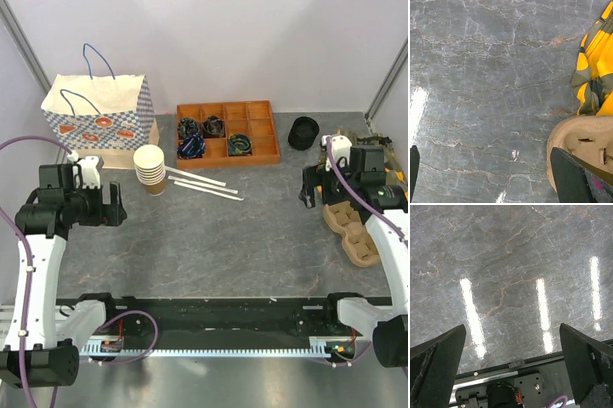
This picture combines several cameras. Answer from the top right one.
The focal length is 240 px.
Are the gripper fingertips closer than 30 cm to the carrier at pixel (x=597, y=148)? Yes
